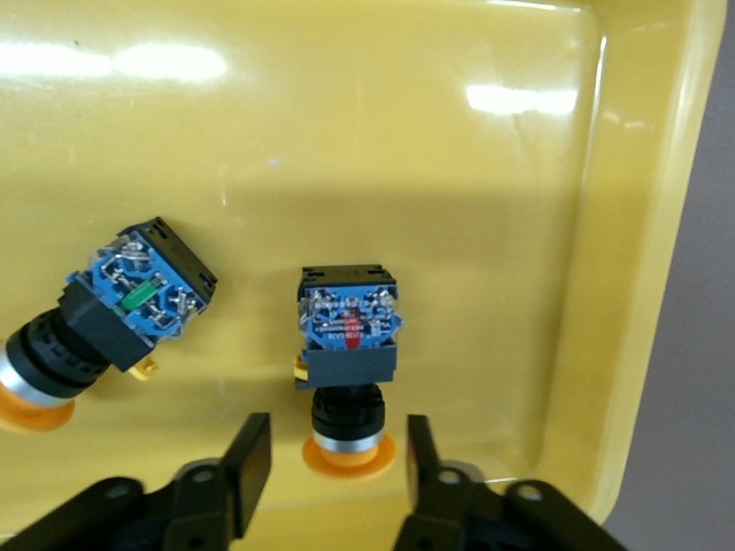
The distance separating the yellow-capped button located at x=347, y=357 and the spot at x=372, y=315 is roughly 1.8cm.
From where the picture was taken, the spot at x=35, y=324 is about 14.4cm away.
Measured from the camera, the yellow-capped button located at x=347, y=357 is 16.0cm away.
